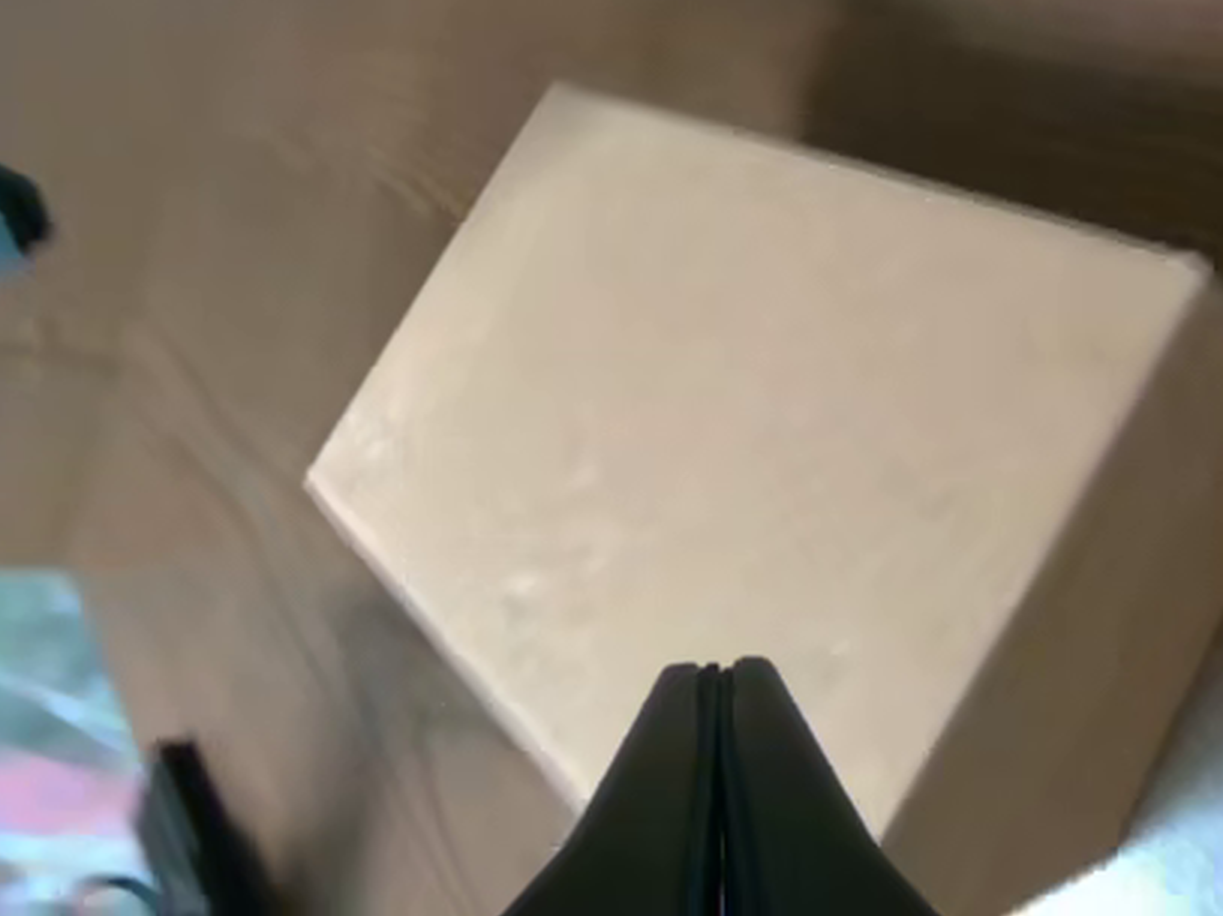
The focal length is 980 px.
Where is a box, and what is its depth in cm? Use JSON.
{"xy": [803, 412], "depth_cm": 19.3}
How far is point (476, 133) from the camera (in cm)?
49.3
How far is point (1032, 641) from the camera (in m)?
0.16
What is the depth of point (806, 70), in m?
0.35
